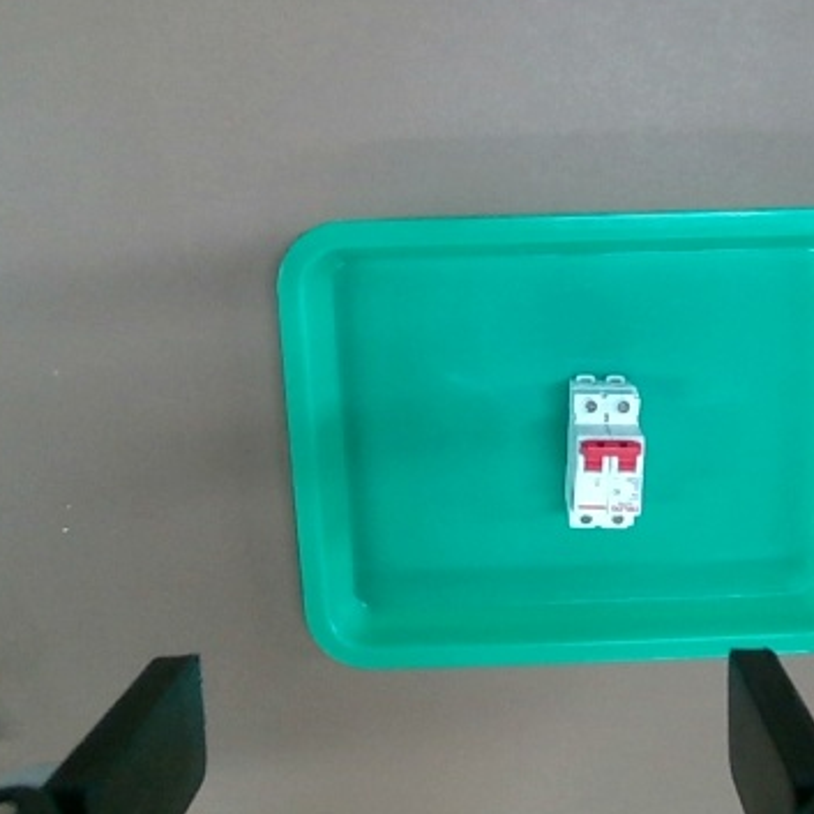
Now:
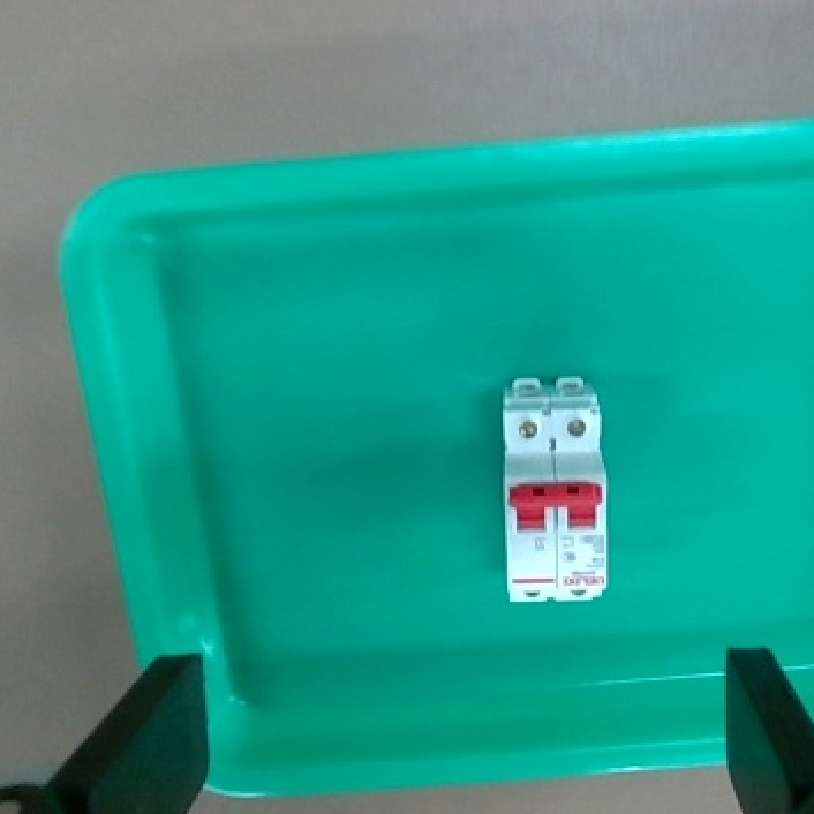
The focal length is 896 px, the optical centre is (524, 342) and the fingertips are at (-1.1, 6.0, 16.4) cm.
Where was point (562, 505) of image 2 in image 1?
[614, 455]
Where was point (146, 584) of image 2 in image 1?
[312, 513]
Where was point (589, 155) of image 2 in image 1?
[639, 224]
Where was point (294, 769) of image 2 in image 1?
[398, 648]
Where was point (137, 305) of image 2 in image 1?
[322, 311]
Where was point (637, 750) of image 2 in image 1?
[649, 645]
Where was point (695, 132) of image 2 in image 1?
[710, 213]
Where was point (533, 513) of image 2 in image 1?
[595, 459]
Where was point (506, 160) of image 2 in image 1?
[583, 224]
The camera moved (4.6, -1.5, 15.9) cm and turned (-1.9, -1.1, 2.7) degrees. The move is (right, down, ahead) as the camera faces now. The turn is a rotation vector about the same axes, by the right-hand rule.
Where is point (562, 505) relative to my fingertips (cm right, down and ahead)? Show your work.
Same point in image 1: (614, 455)
Lens distortion: small
With the camera's turn undone = (614, 455) rotated by (1.9, 1.1, -2.7) degrees = (636, 420)
Shift in y = 420 - 505 = -85 px
Pixels from centre = 420 - 342 = 78 px
Depth = (focal length × move down - pixels from centre × move ahead) / shift = (896 × (-1.5) - 78 × 15.9) / (-85) = (-1344 - 1240.2) / (-85) = -2584.2 / (-85) = 30.4 cm
Right of the camera = (x - centre x) × depth / focal length = (562 - 524) × 30.4 / 896 = 1.3 cm
Down from the camera = (y - centre y) × depth / focal length = (505 - 342) × 30.4 / 896 = 5.5 cm
Offset = (right, down, depth) - fingertips = (1.3, 5.5, 30.4) - (-1.1, 6.0, 16.4) = (2.4, -0.5, 14.0) cm
Between the fingers? no
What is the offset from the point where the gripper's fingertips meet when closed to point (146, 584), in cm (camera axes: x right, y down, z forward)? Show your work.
Same point in image 1: (312, 513)
Lens distortion: small
With the camera's turn undone = (312, 513) rotated by (1.9, 1.1, -2.7) degrees = (339, 491)
Shift in x = 339 - 146 = 193 px
Pixels from centre = 339 - 524 = -185 px
Depth = (focal length × move right - pixels from centre × move ahead) / shift = (896 × 4.6 - (-185) × 15.9) / 193 = (4121.6 - (-2941.5)) / 193 = 7063.1 / 193 = 36.6 cm
Right of the camera ≈ -15.6 cm
Down from the camera ≈ 10.0 cm
Offset = (right, down, depth) - fingertips = (-15.6, 10.0, 36.6) - (-1.1, 6.0, 16.4) = (-14.5, 4.0, 20.2) cm
Between the fingers? no
